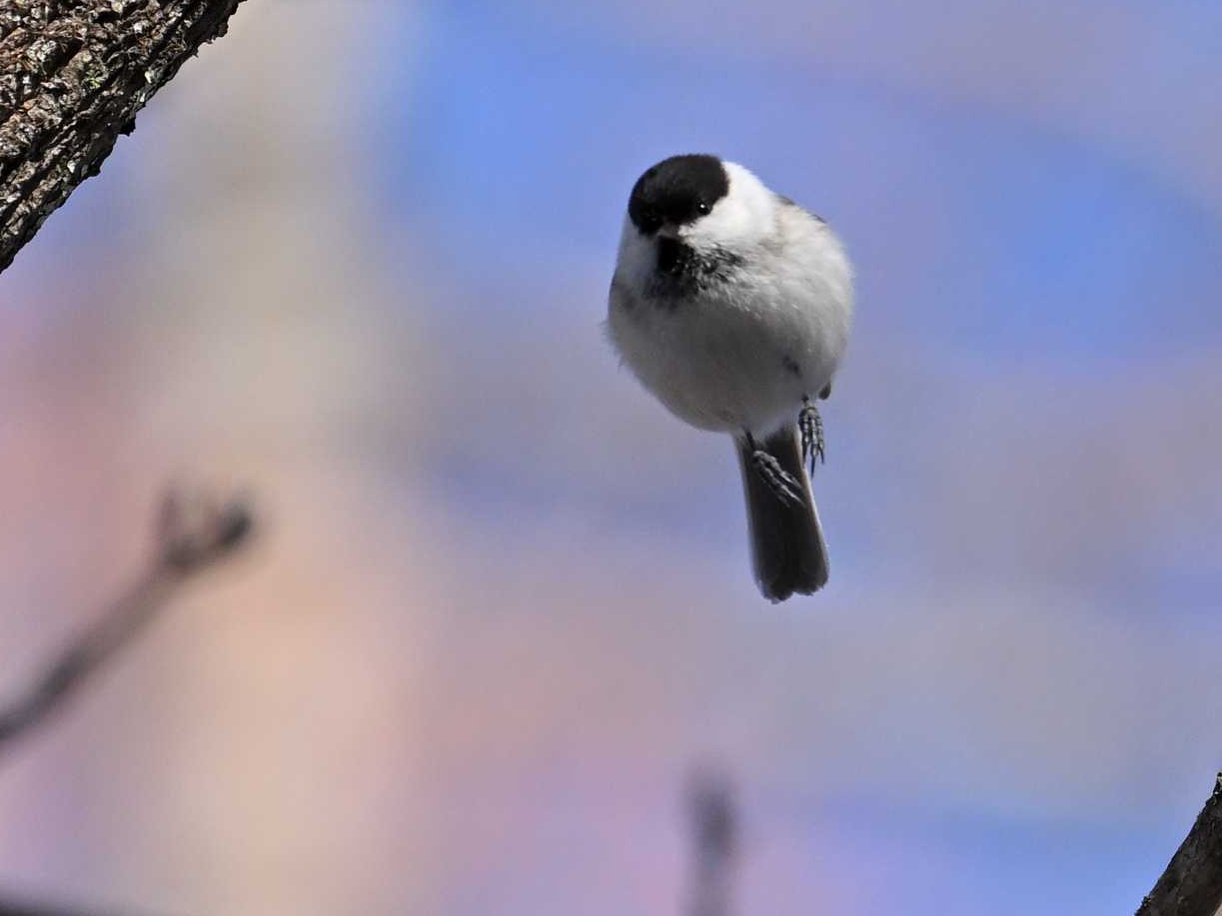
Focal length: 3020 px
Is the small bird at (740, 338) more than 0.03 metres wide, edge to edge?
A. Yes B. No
A
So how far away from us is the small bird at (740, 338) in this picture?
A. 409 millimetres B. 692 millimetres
B
